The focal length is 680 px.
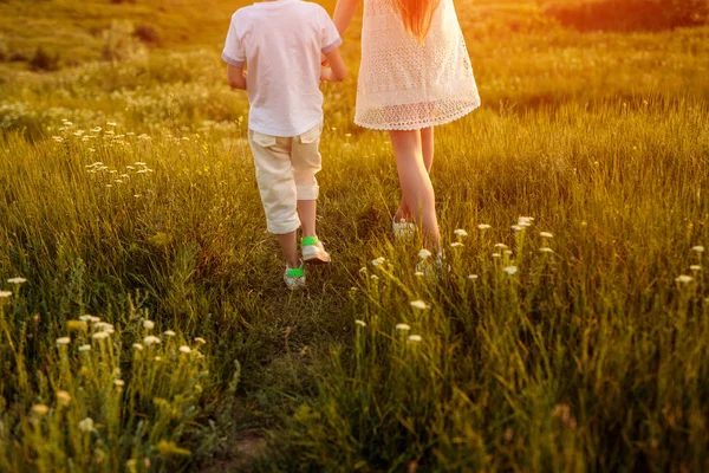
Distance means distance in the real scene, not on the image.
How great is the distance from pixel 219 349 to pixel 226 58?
1.60m

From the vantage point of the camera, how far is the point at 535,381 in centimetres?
257

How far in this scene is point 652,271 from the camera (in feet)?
9.77

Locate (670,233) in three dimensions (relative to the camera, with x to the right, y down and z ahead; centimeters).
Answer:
(144, -1, 312)

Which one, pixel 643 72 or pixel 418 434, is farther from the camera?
pixel 643 72

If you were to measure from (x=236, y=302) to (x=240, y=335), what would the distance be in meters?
0.38

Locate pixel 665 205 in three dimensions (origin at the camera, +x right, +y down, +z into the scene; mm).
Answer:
(1553, -156, 3406)

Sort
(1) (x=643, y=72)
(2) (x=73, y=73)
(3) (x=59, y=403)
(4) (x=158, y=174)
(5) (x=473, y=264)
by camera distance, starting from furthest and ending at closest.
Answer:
(2) (x=73, y=73), (1) (x=643, y=72), (4) (x=158, y=174), (5) (x=473, y=264), (3) (x=59, y=403)

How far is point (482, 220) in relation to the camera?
4.12 metres

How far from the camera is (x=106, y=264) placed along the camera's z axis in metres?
3.92

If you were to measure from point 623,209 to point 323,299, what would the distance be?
1.68 metres

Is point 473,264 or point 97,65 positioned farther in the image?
point 97,65

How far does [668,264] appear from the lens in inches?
119

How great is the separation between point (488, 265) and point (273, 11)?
5.92 feet

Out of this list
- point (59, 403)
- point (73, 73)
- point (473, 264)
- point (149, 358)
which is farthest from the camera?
point (73, 73)

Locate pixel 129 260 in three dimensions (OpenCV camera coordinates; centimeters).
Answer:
(-131, 14, 398)

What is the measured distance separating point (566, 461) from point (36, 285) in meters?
2.84

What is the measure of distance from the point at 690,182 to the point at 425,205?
1.53 m

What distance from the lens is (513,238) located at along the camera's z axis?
3.94 metres

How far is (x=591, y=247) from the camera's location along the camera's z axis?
3.16 meters

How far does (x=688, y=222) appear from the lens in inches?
130

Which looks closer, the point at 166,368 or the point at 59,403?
the point at 59,403

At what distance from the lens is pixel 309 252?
4.11 meters
